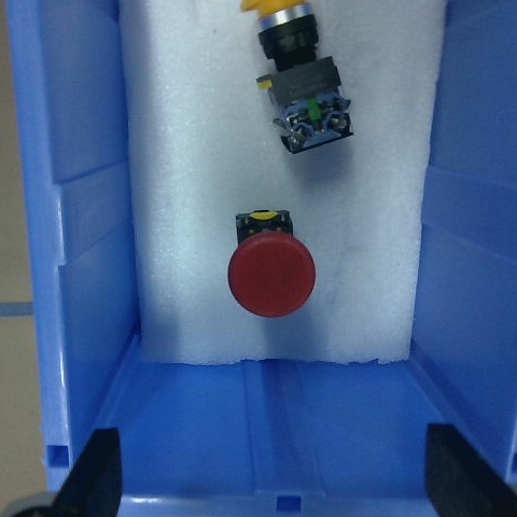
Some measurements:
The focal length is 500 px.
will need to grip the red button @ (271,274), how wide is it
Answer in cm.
3.7 centimetres
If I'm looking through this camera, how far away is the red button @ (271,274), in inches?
8.4 inches
